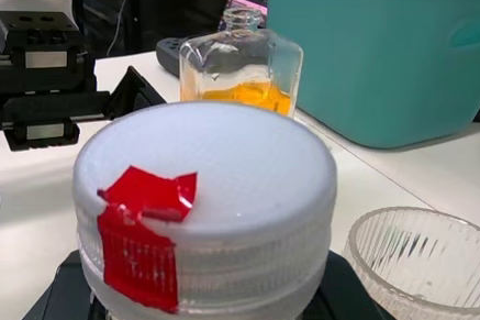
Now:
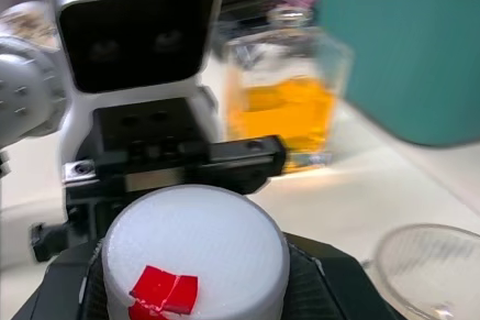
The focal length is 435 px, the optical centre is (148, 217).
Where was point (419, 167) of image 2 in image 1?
[373, 168]
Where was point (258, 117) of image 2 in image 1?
hidden
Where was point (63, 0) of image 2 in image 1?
out of view
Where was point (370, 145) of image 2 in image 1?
hidden
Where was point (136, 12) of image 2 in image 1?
moved
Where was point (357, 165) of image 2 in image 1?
hidden
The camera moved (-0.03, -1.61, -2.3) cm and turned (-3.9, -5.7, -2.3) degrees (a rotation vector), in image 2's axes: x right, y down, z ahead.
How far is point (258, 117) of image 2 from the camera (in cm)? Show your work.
Same point in image 1: hidden, so can't triangulate
Depth by eye ~ 37.5 cm
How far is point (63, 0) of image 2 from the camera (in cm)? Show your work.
Same point in image 1: out of view, so can't triangulate
Depth by eye ~ 9.9 cm
